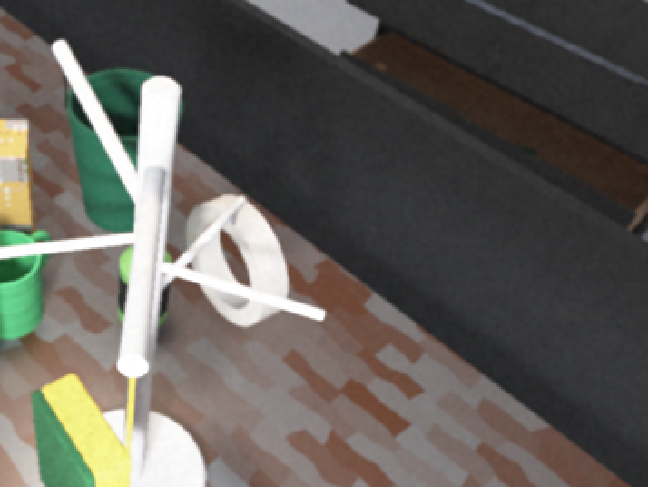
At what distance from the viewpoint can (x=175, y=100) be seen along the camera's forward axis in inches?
16.89

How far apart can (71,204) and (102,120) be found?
48.7cm

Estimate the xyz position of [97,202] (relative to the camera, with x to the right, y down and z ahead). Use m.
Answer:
(-0.166, -0.031, 0.582)

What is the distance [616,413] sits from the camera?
1.011 metres

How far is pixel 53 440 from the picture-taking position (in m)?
0.425

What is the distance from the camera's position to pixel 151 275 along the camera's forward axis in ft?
1.263

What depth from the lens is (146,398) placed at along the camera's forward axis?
24.63 inches

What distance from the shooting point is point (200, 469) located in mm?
739

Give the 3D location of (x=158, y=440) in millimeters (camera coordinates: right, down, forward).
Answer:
(-155, 186, 749)

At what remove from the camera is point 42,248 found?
1.562 feet

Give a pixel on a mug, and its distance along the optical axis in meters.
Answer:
(19, 297), 0.767 meters

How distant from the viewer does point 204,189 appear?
1023 millimetres

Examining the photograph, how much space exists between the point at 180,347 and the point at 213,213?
0.253 metres
